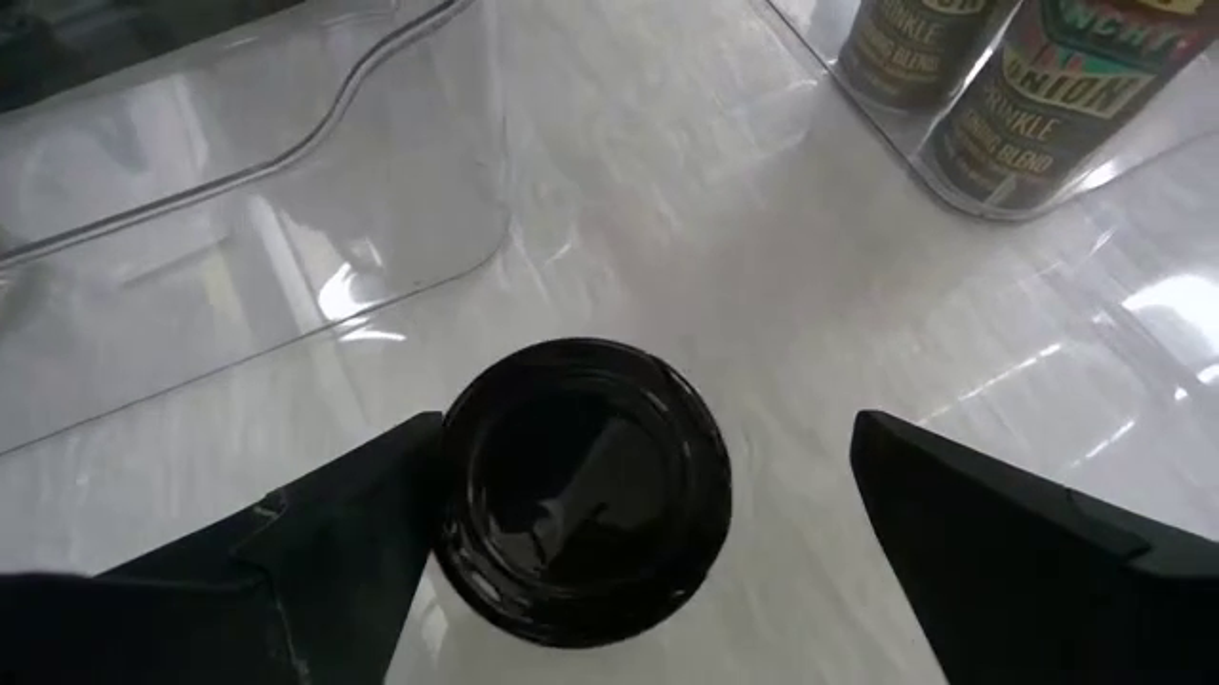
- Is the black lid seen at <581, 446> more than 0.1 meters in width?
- no
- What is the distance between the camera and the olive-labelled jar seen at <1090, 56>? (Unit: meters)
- approximately 0.168 meters
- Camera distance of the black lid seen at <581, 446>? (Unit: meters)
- approximately 0.100 meters
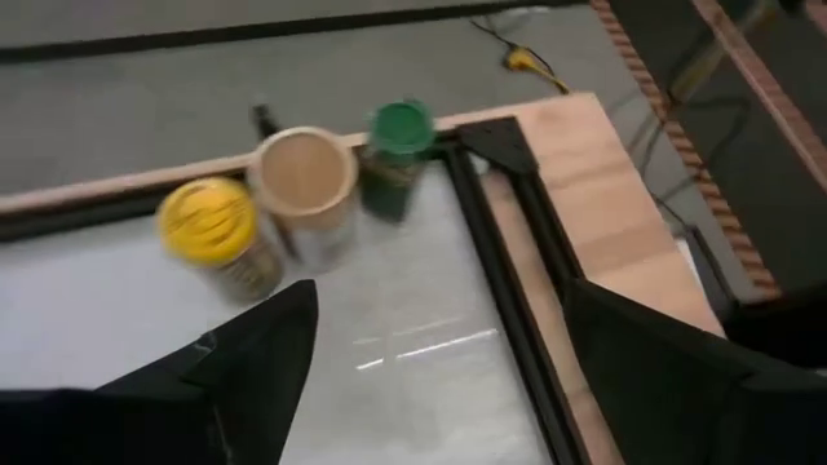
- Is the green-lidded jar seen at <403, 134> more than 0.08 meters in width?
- no
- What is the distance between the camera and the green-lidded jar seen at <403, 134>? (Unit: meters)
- approximately 0.268 meters
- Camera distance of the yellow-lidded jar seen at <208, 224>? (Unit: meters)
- approximately 0.235 meters
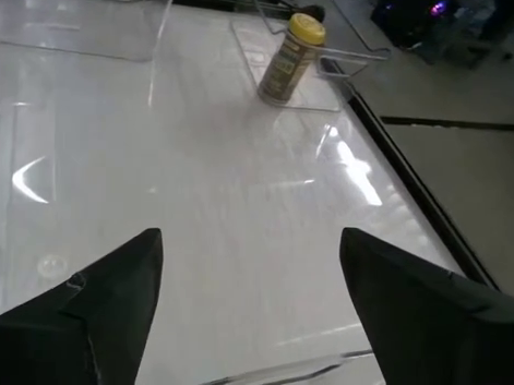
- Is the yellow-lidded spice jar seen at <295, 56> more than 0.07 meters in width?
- no
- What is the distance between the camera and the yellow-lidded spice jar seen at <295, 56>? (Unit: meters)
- approximately 0.450 meters
